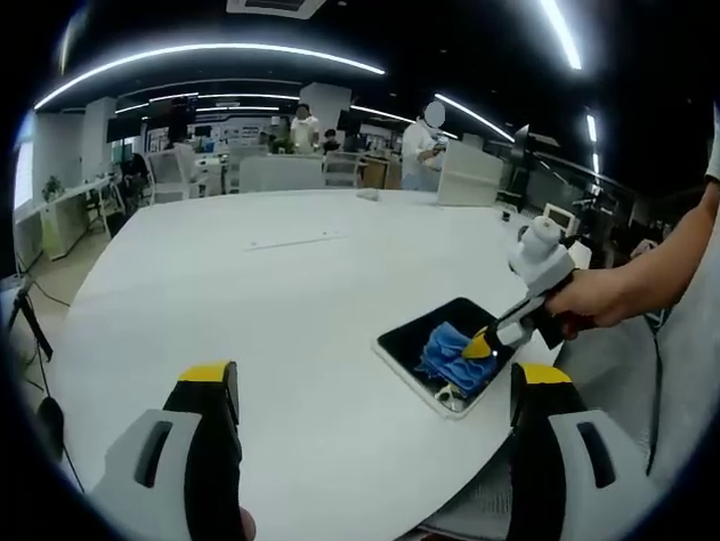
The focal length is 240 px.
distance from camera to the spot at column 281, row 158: 113.4 cm
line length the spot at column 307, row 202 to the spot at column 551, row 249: 99.0 cm
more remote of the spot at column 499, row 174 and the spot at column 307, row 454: the spot at column 499, row 174
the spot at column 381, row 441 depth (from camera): 21.0 cm
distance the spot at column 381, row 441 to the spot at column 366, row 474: 4.4 cm
